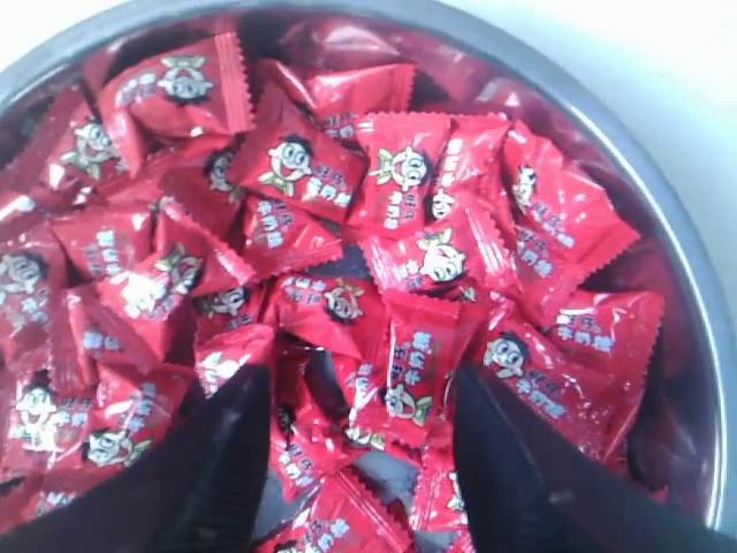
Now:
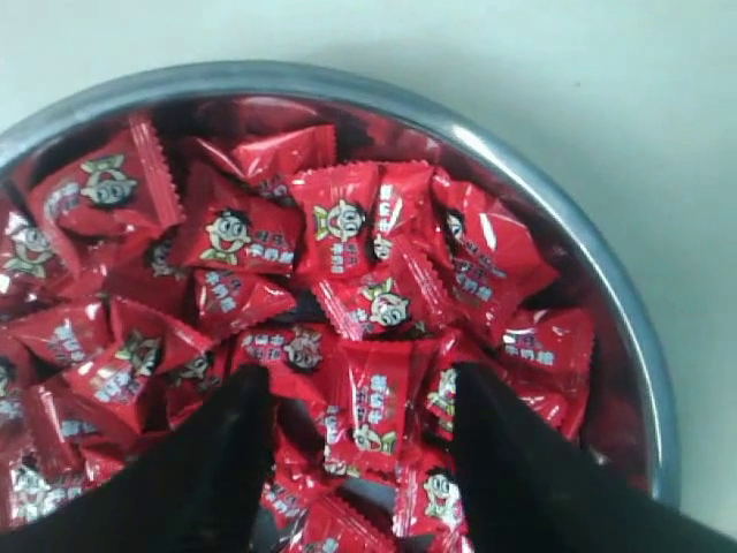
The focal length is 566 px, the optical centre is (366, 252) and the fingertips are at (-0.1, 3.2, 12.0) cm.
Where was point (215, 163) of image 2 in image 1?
[289, 89]
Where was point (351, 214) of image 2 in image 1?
[417, 162]
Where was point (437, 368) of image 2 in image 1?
[483, 339]
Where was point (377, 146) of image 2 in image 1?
[452, 101]
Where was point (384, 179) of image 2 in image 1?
[454, 133]
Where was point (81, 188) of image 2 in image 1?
[158, 79]
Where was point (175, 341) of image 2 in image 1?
[216, 266]
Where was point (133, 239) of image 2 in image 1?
[196, 144]
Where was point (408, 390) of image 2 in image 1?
[451, 355]
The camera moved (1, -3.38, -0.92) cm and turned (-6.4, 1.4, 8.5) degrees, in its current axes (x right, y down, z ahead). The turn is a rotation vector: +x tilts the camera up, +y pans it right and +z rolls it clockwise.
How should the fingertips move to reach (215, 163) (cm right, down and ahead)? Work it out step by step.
Match in image 1: (289, 89)
Lens distortion: small
Corrected for the turn = (289, 89) rotated by (6.4, -1.4, -8.5) degrees = (243, 32)
Disparity in y = 32 - 163 = -131 px
Pixels from centre = 32 - 252 = -220 px
Depth = (focal length * move down - pixels from centre * move ahead) / disparity = (566 * (-3.38) - (-220) * (-0.92)) / (-131) = (-1913.08 - 202.4) / (-131) = -2115.48 / (-131) = 16.1 cm
Right of the camera = (x - centre x) * depth / focal length = (215 - 366) * 16.1 / 566 = -4.3 cm
Down from the camera = (y - centre y) * depth / focal length = (163 - 252) * 16.1 / 566 = -2.5 cm
From the fingertips = (right, down, depth) - fingertips = (-4.3, -2.5, 16.1) - (-0.1, 3.2, 12.0) = (-4.2, -5.7, 4.1) cm
Between the fingers? no
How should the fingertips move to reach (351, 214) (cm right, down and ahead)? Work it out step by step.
Match in image 1: (417, 162)
Lens distortion: small
Corrected for the turn = (417, 162) rotated by (6.4, -1.4, -8.5) degrees = (385, 90)
Disparity in y = 90 - 214 = -124 px
Pixels from centre = 90 - 252 = -162 px
Depth = (focal length * move down - pixels from centre * move ahead) / disparity = (566 * (-3.38) - (-162) * (-0.92)) / (-124) = (-1913.08 - 149.04) / (-124) = -2062.12 / (-124) = 16.6 cm
Right of the camera = (x - centre x) * depth / focal length = (351 - 366) * 16.6 / 566 = -0.4 cm
Down from the camera = (y - centre y) * depth / focal length = (214 - 252) * 16.6 / 566 = -1.1 cm
From the fingertips = (right, down, depth) - fingertips = (-0.4, -1.1, 16.6) - (-0.1, 3.2, 12.0) = (-0.3, -4.3, 4.6) cm
Between the fingers? no
